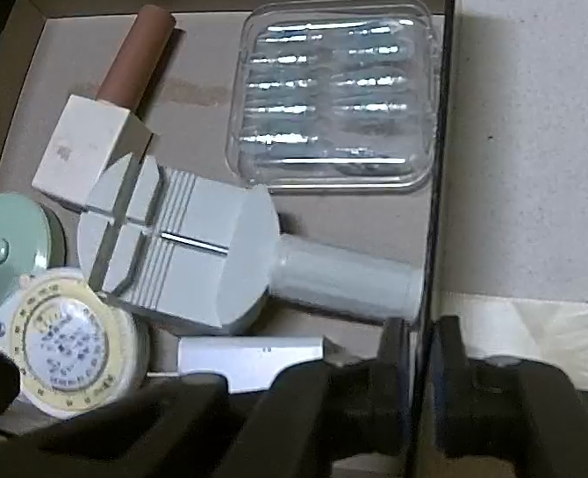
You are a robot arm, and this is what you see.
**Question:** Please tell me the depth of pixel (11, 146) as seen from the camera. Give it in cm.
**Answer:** 27.2 centimetres

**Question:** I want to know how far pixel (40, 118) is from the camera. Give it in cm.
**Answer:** 27.2 centimetres

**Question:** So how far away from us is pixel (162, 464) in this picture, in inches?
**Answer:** 2.9 inches

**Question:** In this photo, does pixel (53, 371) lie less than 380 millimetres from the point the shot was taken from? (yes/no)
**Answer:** yes

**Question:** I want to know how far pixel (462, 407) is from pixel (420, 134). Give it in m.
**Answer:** 0.153 metres

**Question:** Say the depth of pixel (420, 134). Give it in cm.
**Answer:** 22.7 centimetres

